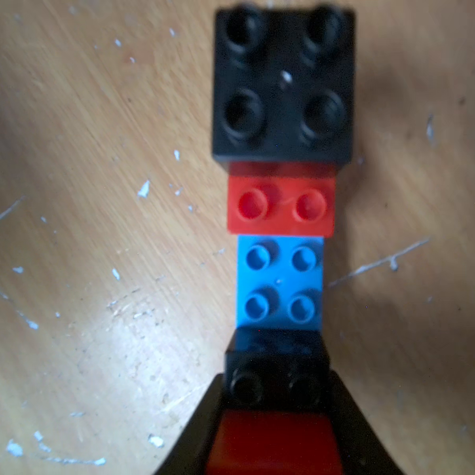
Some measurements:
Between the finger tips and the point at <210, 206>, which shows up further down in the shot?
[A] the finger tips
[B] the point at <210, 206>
A
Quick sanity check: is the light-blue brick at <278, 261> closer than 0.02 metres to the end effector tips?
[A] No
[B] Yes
A
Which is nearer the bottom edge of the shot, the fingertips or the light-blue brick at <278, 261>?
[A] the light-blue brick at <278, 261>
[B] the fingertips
B
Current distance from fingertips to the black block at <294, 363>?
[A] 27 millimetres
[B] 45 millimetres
A
